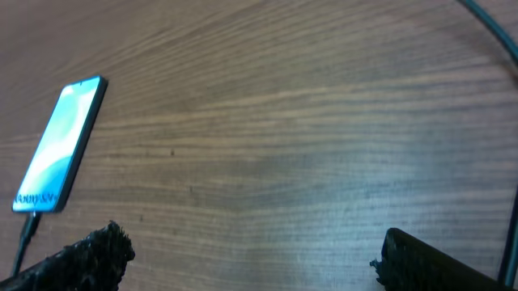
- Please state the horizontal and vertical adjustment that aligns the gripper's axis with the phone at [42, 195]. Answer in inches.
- It's 8.4 inches to the left and 3.2 inches down.
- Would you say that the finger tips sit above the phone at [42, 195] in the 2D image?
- No.
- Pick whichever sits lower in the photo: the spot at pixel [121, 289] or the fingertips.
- The spot at pixel [121, 289] is lower in the photo.
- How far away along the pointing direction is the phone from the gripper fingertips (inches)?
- 5.5 inches more.
